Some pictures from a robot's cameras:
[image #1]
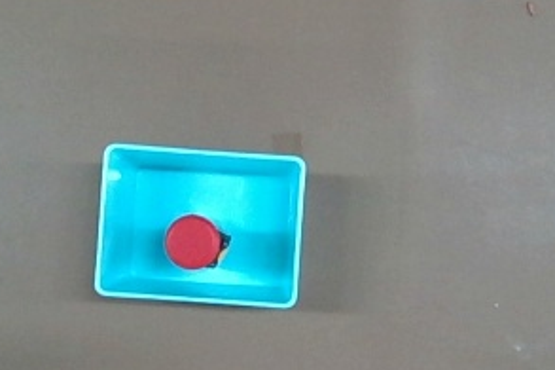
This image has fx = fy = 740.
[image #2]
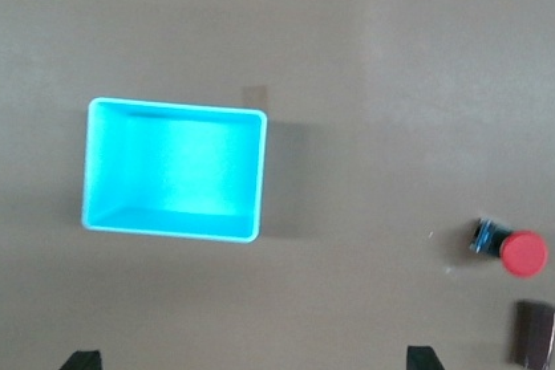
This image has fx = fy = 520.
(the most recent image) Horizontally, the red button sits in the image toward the right.
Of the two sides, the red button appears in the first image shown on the left.
